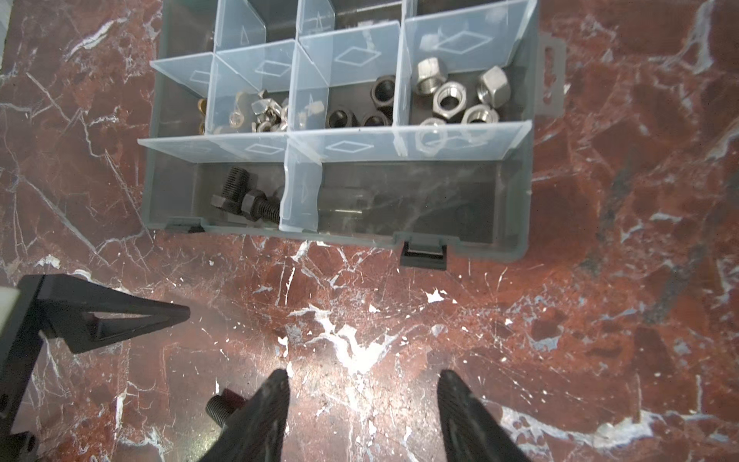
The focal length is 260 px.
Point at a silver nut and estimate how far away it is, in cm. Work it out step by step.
Position in the image: (478, 114)
Opposite edges: (464, 114), (497, 113)
Size in pixels = √((497 - 464)² + (114 - 113)²) = 33 px
True size ≈ 2.2 cm
Distance = focal length × true size / size in pixels = 260 × 2.2 / 33 = 17.3 cm
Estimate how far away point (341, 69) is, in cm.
20.8
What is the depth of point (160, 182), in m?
0.238
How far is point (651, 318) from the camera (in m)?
0.162
